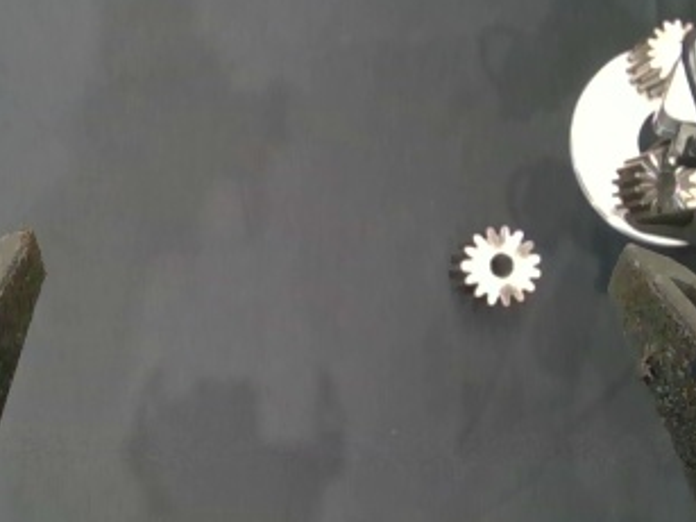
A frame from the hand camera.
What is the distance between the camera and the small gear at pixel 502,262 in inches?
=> About 18.5 in
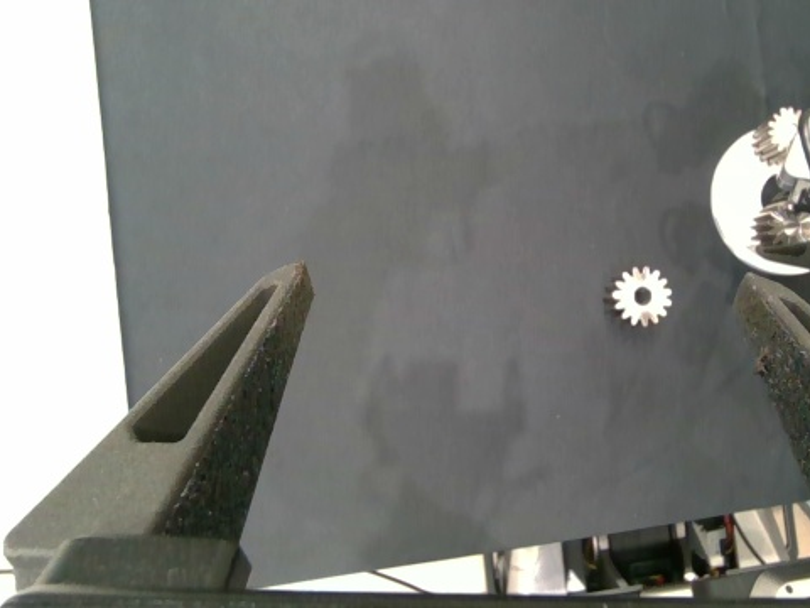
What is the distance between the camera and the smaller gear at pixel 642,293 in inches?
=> About 18.5 in
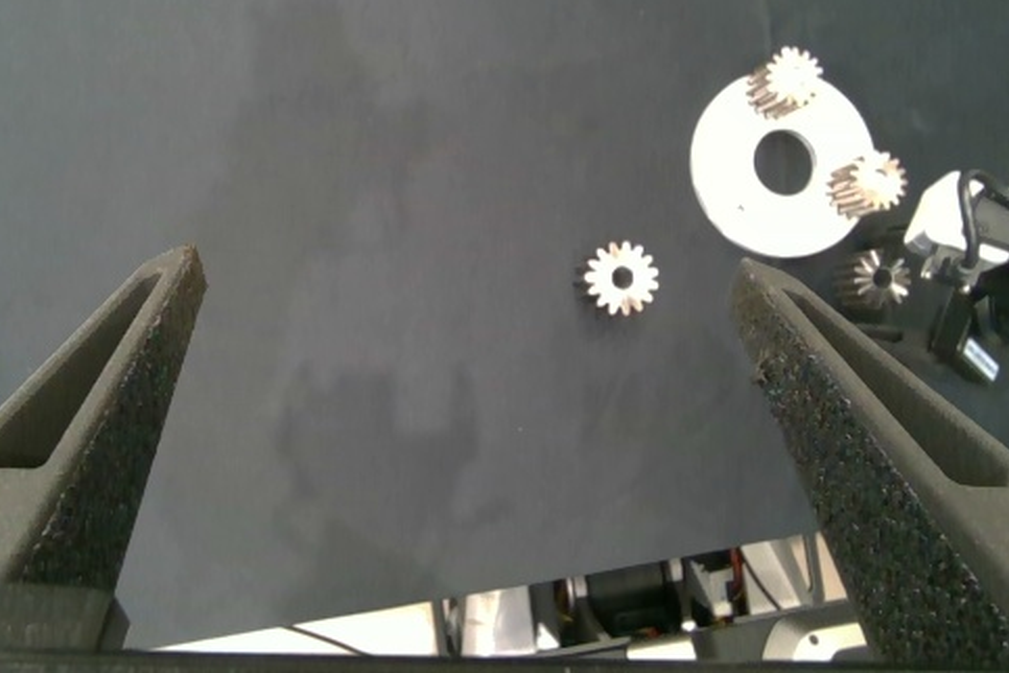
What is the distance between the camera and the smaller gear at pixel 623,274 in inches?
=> About 18.4 in
